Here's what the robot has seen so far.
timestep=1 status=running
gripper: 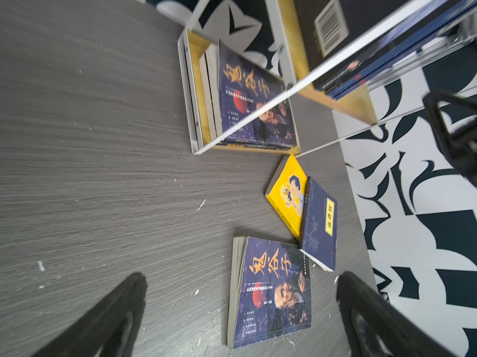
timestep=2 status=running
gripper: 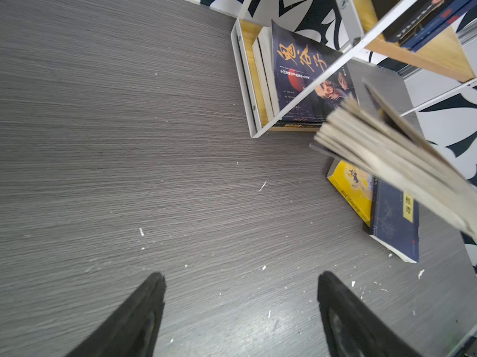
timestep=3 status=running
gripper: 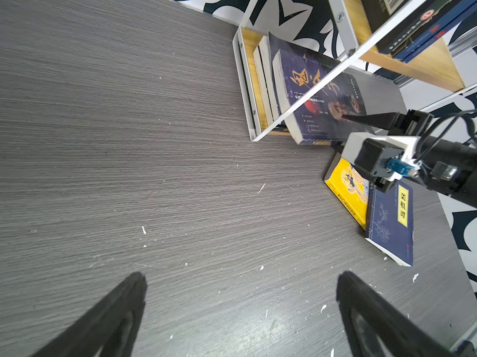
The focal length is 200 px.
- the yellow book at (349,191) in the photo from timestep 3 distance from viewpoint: 423 mm
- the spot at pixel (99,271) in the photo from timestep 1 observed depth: 226 mm
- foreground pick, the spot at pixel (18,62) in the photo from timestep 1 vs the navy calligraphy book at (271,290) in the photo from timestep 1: the spot at pixel (18,62) in the photo from timestep 1
